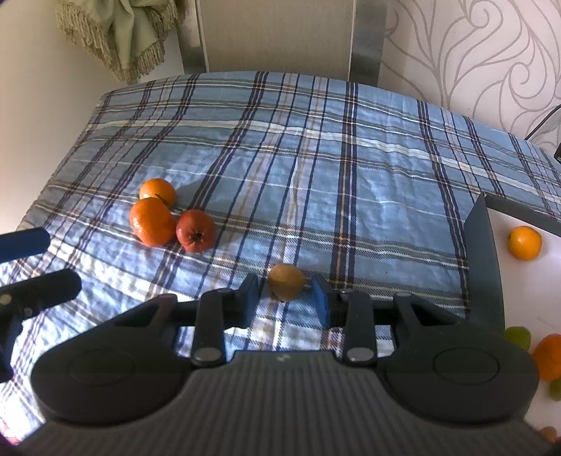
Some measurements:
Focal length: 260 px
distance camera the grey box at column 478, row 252 about 15.9 cm
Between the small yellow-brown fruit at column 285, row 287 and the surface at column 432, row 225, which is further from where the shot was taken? the surface at column 432, row 225
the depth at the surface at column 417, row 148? about 27.2 cm
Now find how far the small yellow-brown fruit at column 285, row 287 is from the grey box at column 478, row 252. about 14.9 cm
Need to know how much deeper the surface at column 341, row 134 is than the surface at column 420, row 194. about 6.1 cm
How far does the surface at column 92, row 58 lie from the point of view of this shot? about 33.7 cm
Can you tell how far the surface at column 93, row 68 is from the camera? about 35.3 cm
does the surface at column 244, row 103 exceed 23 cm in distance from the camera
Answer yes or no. yes
